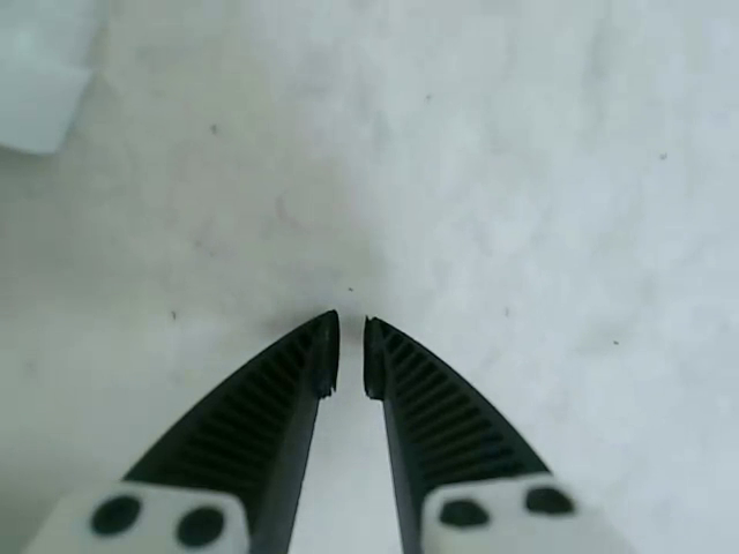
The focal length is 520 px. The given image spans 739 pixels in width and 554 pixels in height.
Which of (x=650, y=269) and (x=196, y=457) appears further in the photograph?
(x=650, y=269)

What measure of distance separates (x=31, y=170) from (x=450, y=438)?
107mm

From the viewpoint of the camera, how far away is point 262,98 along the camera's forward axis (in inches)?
4.45

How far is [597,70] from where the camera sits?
0.11 metres

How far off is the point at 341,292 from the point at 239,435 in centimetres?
4.7

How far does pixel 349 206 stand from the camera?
121 millimetres

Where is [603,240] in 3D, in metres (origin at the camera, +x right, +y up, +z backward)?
(0.054, 0.009, -0.126)

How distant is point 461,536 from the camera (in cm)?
7.0

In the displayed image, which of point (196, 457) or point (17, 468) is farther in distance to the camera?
point (17, 468)

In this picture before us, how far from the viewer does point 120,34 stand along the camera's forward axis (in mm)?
108

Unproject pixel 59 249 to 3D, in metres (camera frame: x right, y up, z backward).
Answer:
(-0.075, 0.006, -0.122)

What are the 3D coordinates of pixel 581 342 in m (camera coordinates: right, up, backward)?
(0.052, -0.017, -0.135)

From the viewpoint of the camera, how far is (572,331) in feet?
0.44

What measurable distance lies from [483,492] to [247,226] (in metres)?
0.08

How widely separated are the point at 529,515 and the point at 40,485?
0.451ft

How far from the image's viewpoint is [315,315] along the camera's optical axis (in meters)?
0.13

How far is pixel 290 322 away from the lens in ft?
0.43

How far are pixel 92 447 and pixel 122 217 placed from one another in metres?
0.07

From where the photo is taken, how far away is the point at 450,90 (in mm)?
114

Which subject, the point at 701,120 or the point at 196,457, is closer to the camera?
the point at 196,457

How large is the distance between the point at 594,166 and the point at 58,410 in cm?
14.7
